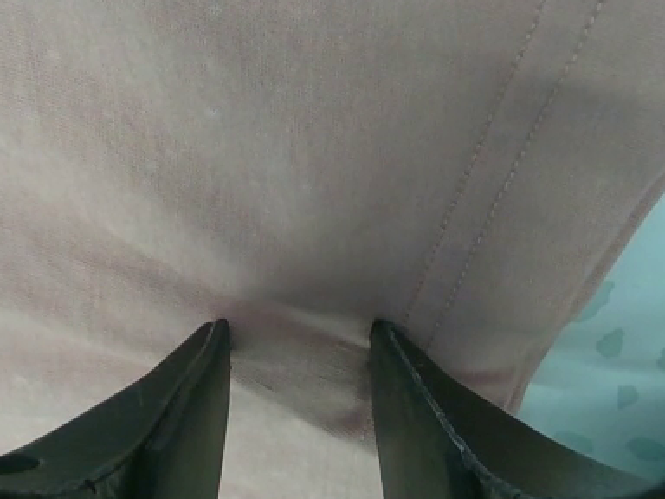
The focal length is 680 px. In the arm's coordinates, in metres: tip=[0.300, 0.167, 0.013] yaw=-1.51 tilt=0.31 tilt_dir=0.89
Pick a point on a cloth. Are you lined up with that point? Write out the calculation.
Cloth: at (92, 92)
Going straight down, the gripper lands at: (298, 337)
Error right in the image ≈ -0.038 m
Error up in the image ≈ 0.053 m
Image right, in the arm's axes = (cos(yaw), sin(yaw)) = (cos(-1.51), sin(-1.51)) = (0.061, -0.998)
Image up, in the arm's axes = (-sin(yaw), cos(yaw)) = (0.998, 0.061)
Move = error right × image right + error up × image up = -0.038 × (0.061, -0.998) + 0.053 × (0.998, 0.061) = (0.051, 0.041) m
New position = tip + move = (0.300, 0.167) + (0.051, 0.041) = (0.351, 0.208) m
Length of the move = √(0.051² + 0.041²) = 0.065 m
Lined up (within 0.02 m)? 0.065 ≥ 0.02, so no
